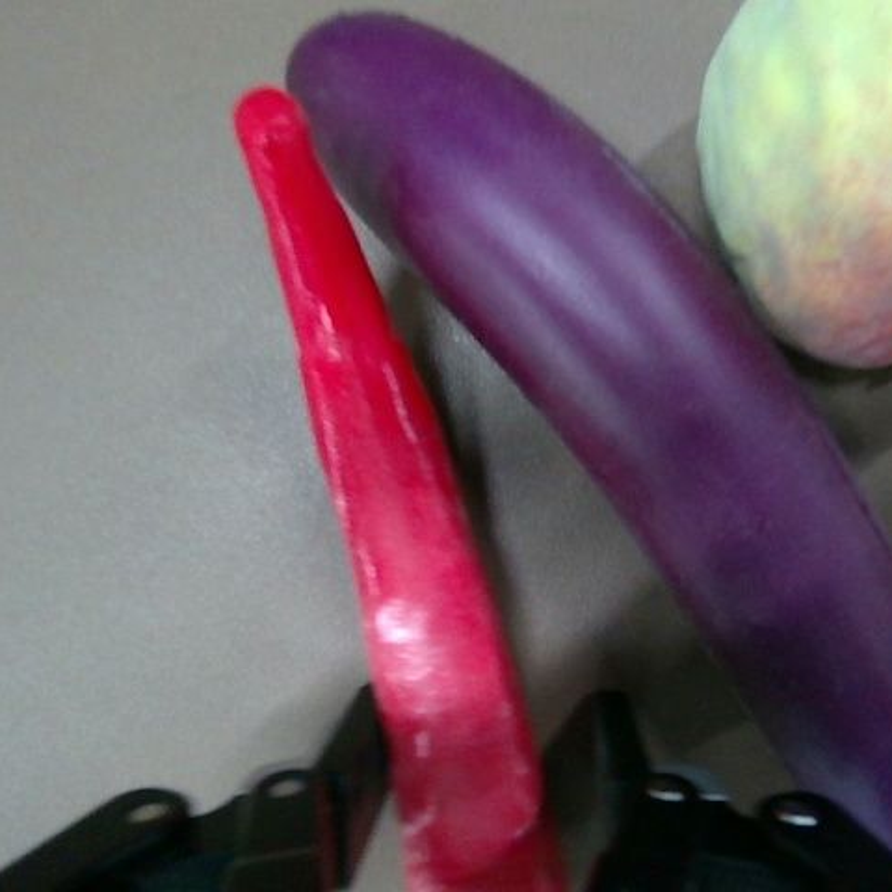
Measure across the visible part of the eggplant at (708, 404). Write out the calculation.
Actual span: about 3.7 cm
Edges: (601, 489), (777, 351)
Span in pixels = sqrt((777 - 601)^2 + (489 - 351)^2) = 224 px
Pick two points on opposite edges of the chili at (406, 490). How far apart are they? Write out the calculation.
Actual span: about 2.3 cm
Edges: (334, 507), (455, 479)
Span in pixels = sqrt((455 - 334)^2 + (507 - 479)^2) = 124 px
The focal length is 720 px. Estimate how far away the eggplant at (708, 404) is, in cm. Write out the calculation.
Depth = focal length * actual span / span in pixels = 720 * 3.7 / 224 = 11.9 cm
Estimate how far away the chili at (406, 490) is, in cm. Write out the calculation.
Depth = focal length * actual span / span in pixels = 720 * 2.3 / 124 = 13.4 cm
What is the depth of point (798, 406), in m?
0.118
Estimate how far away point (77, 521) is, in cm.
15.5
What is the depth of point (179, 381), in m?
0.153
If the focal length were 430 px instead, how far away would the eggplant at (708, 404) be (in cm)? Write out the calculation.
Depth = focal length * actual span / span in pixels = 430 * 3.7 / 224 = 7.1 cm
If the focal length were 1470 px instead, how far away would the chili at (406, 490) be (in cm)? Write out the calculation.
Depth = focal length * actual span / span in pixels = 1470 * 2.3 / 124 = 27.3 cm
